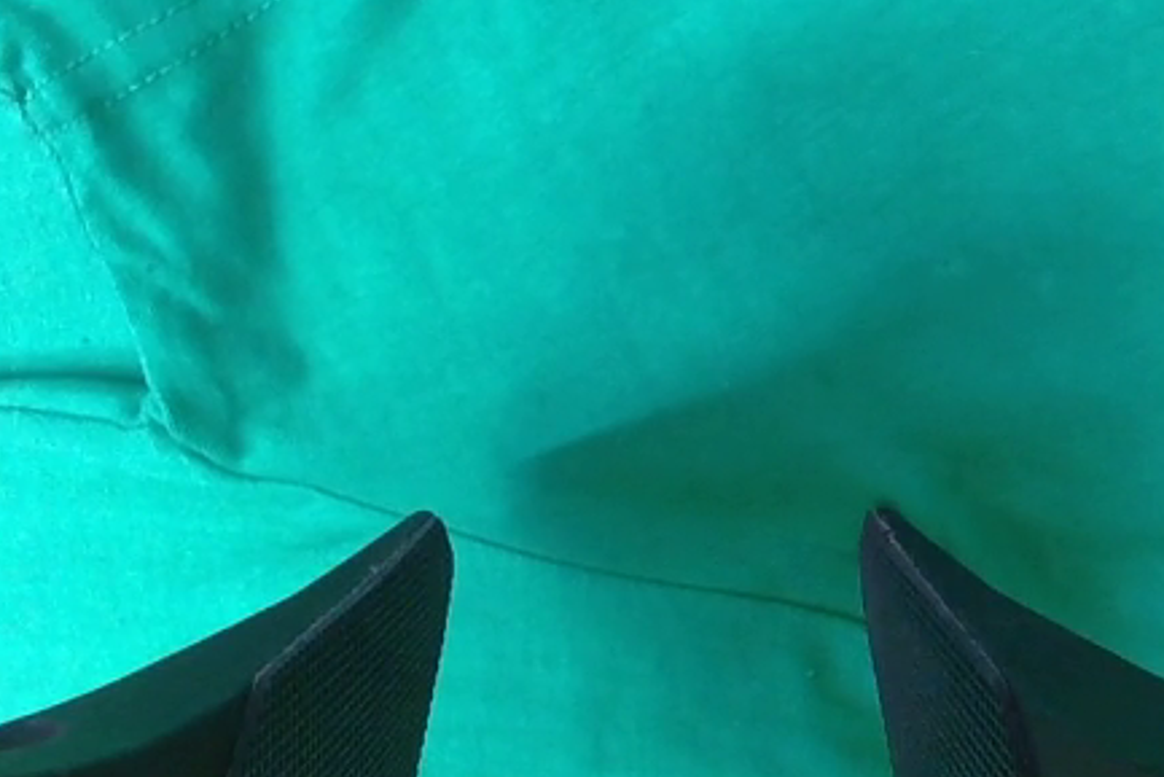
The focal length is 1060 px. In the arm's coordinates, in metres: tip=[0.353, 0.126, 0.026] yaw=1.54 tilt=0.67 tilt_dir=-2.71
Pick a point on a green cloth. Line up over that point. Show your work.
Green cloth: at (767, 98)
Spot straight below the gripper: (679, 507)
Error right in the image ≈ 0.014 m
Error up in the image ≈ 0.059 m
Image right, in the arm's axes = (cos(yaw), sin(yaw)) = (cos(1.54), sin(1.54)) = (0.031, 1.000)
Image up, in the arm's axes = (-sin(yaw), cos(yaw)) = (-1.000, 0.031)
Move = error right × image right + error up × image up = 0.014 × (0.031, 1.000) + 0.059 × (-1.000, 0.031) = (-0.059, 0.016) m
Target = tip + move = (0.353, 0.126) + (-0.059, 0.016) = (0.294, 0.142) m
Length of the move = √((-0.059)² + 0.016²) = 0.061 m
Lined up before moving (within 0.02 m)? 0.061 ≥ 0.02, so no
